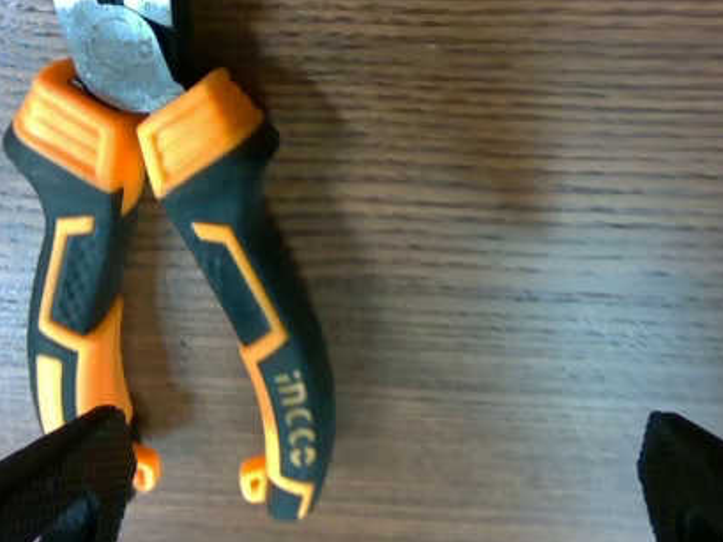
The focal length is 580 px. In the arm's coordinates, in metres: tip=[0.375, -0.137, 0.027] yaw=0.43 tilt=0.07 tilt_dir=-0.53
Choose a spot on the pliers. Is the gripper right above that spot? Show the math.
Pliers: pixel (119, 120)
Where the gripper would land: (381, 303)
Offset right in the image ~ -0.042 m
Offset up in the image ~ 0.047 m
Image right, in the arm's axes = (cos(yaw), sin(yaw)) = (cos(0.43), sin(0.43)) = (0.909, 0.417)
Image up, in the arm's axes = (-sin(yaw), cos(yaw)) = (-0.417, 0.909)
Move = offset right * image right + offset up * image up = -0.042 * (0.909, 0.417) + 0.047 * (-0.417, 0.909) = (-0.058, 0.025) m
New position = tip + move = (0.375, -0.137) + (-0.058, 0.025) = (0.317, -0.112) m
Length of the move = sqrt((-0.058)**2 + 0.025**2) = 0.063 m
Lined up (within 0.02 m)? 0.063 >= 0.02, so no
